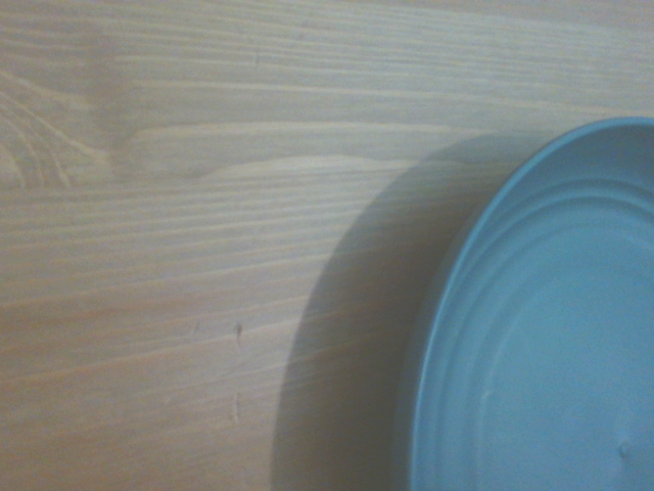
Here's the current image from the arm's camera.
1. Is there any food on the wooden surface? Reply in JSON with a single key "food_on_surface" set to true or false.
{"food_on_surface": false}
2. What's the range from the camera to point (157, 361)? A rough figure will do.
137 mm
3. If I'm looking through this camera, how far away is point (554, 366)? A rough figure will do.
184 mm
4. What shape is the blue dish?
Round, with a curved rim
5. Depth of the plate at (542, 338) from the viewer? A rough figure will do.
183 mm
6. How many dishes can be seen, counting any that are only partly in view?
Just one
